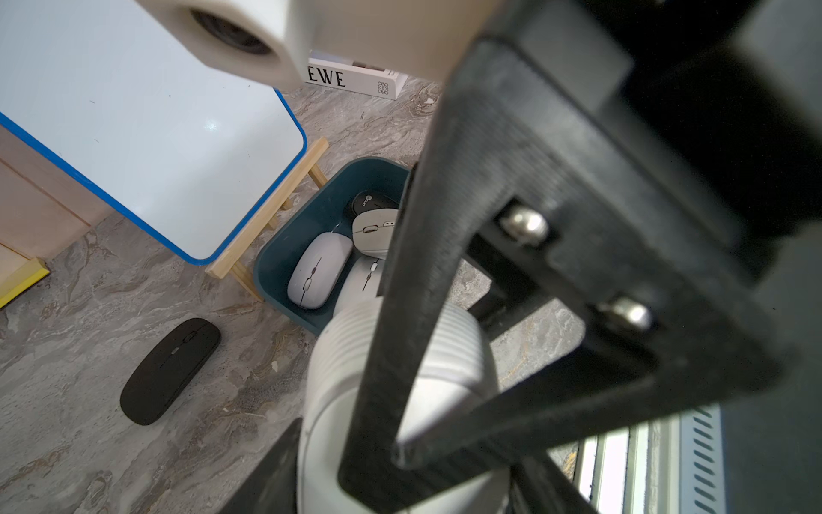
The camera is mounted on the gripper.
[request] Starting at the black mouse seen at <172, 363> in the picture, which horizontal direction leads away from the white mouse seen at <321, 264>, right or left?
[reply] left
[request] If the frame were rotated by two half-turns, where would the white mouse seen at <321, 264> sit relative to the black mouse seen at <172, 363>, left or right?
[reply] right
